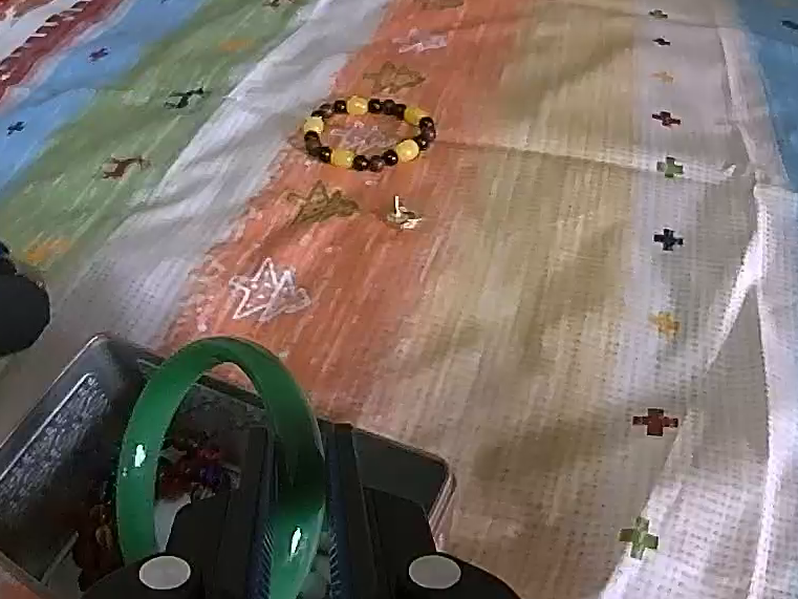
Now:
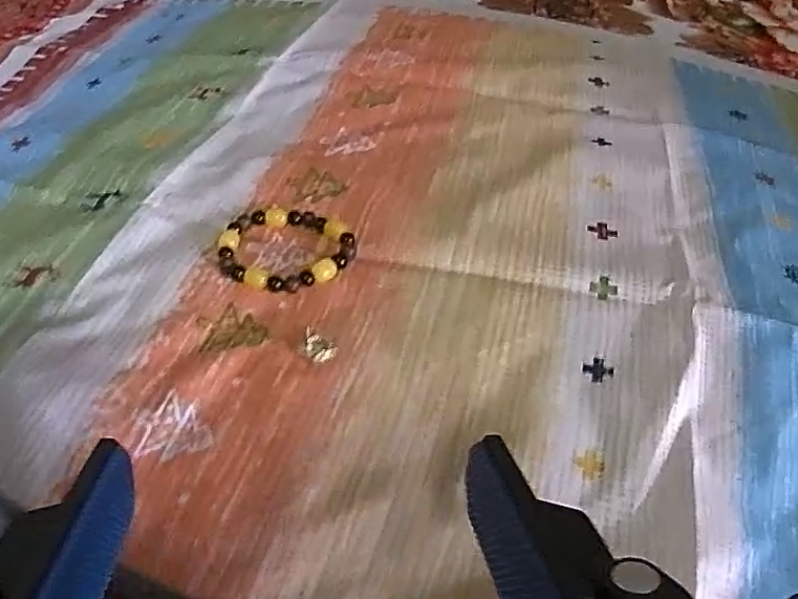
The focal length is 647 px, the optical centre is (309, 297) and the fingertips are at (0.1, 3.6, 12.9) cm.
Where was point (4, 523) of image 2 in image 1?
[116, 377]
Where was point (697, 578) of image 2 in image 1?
[766, 432]
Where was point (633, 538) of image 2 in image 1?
[708, 393]
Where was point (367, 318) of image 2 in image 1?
[449, 192]
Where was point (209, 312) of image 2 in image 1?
[298, 190]
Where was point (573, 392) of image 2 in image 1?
[645, 260]
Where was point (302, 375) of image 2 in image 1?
[391, 241]
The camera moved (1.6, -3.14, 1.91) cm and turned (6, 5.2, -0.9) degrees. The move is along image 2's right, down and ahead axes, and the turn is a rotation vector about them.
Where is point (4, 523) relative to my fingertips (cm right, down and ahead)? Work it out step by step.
Same point in image 1: (116, 377)
Lens distortion: too large to triangulate
Estimated depth ≈ 20.7 cm
Right of the camera ≈ -11.1 cm
Down from the camera ≈ 8.3 cm
Offset = (right, down, depth) − fingertips = (-11.1, 8.3, 20.7) − (0.1, 3.6, 12.9) = (-11.2, 4.7, 7.8) cm
Between the fingers? no
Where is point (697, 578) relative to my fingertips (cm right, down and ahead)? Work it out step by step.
Same point in image 1: (766, 432)
Lens distortion: too large to triangulate
Estimated depth ≈ 21.3 cm
Right of the camera ≈ 16.1 cm
Down from the camera ≈ 11.6 cm
Offset = (right, down, depth) − fingertips = (16.1, 11.6, 21.3) − (0.1, 3.6, 12.9) = (16.0, 8.0, 8.4) cm
Between the fingers? no
